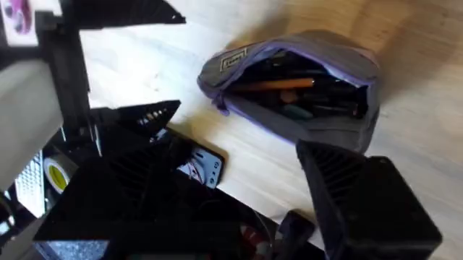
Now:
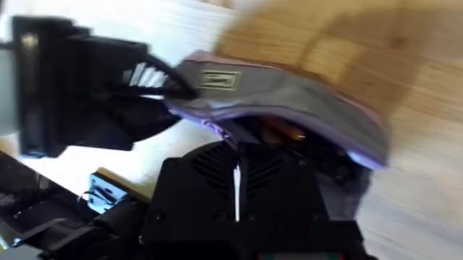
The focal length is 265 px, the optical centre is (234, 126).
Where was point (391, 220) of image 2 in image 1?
[397, 157]
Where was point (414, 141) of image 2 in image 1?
[423, 85]
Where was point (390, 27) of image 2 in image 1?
out of view
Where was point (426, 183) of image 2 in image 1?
[431, 122]
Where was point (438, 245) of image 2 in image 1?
[438, 178]
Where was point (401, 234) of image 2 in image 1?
[406, 169]
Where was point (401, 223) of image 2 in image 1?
[407, 159]
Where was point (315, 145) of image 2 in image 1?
[332, 86]
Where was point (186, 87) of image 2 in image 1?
moved
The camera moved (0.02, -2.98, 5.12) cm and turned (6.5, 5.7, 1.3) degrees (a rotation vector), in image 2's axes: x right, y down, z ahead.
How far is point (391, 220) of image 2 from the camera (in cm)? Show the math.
In image 1: (397, 157)
Lens distortion: small
With the camera's turn undone = (397, 157) rotated by (-6.5, -5.7, -1.3) degrees = (366, 182)
Disparity in y = 182 - 220 = -38 px
Pixels from centre = 182 - 126 = 56 px
Depth = (focal length * move down - pixels from centre * move ahead) / disparity = (265 * (-2.98) - 56 * 5.12) / (-38) = (-789.7 - 286.72) / (-38) = -1076.42 / (-38) = 28.3 cm
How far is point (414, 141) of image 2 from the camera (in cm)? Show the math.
In image 1: (423, 85)
Lens distortion: small
With the camera's turn undone = (423, 85) rotated by (-6.5, -5.7, -1.3) degrees = (383, 113)
Disparity in x = 383 - 414 = -31 px
Pixels from centre = 383 - 234 = 149 px
Depth = (focal length * move right - pixels from centre * move ahead) / disparity = (265 * 0.02 - 149 * 5.12) / (-31) = (5.3 - 762.88) / (-31) = -757.58 / (-31) = 24.4 cm
